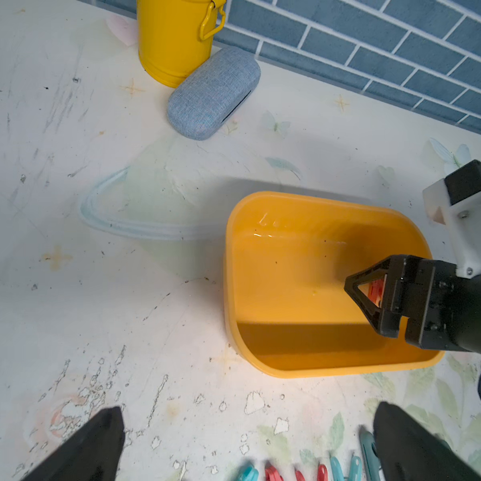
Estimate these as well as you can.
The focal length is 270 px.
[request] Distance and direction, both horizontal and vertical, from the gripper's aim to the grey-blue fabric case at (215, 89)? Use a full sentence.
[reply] You point straight at the grey-blue fabric case at (215, 89) after moving 1.6 inches to the left and 4.3 inches up.
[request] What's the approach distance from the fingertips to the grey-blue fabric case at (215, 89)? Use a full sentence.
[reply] Counting only the direction the gripper points, the grey-blue fabric case at (215, 89) is ahead of the jaw tips by 12.4 inches.
